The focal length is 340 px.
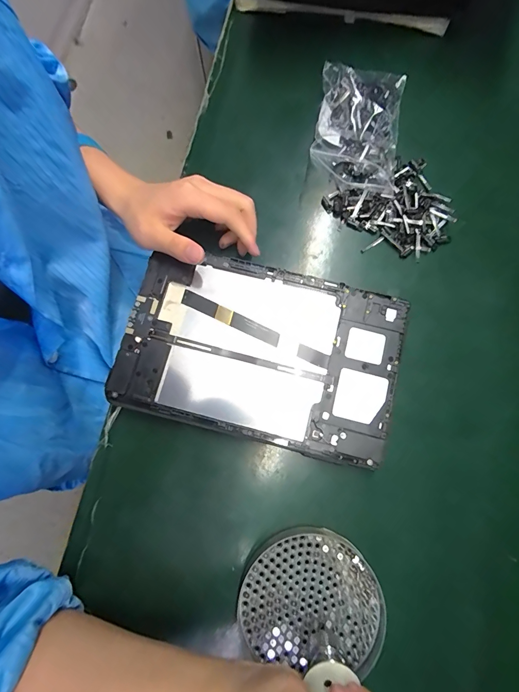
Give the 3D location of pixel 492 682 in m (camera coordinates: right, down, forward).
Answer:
(0.183, 0.265, 0.255)

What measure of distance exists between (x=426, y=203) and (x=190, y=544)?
0.399 m

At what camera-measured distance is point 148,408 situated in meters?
0.289

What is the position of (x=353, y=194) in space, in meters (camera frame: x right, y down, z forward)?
(0.098, -0.156, 0.352)

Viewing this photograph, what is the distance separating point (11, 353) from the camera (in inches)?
11.92

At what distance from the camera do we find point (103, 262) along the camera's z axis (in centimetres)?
34.5

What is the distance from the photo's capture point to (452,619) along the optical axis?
0.276 m

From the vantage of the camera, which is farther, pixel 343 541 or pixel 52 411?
pixel 52 411

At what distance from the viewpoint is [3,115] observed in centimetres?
24.2

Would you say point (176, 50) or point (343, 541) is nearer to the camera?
point (343, 541)

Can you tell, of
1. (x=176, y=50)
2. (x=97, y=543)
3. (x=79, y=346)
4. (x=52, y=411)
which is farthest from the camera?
(x=176, y=50)

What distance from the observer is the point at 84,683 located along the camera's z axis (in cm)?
21.1

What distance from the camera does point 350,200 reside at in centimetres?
34.8

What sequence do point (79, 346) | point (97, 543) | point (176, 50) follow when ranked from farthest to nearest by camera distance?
point (176, 50), point (79, 346), point (97, 543)

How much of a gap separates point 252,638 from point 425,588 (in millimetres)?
155

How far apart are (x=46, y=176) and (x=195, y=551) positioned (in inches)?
13.31

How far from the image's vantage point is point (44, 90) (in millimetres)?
246

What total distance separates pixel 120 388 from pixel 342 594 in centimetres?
25.2

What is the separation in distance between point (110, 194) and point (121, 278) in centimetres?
13.6

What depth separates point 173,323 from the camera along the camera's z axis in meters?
0.303

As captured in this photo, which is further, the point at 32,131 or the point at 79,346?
the point at 79,346

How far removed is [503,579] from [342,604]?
14.2 centimetres

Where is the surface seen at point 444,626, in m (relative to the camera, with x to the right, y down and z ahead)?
(0.157, 0.237, 0.276)
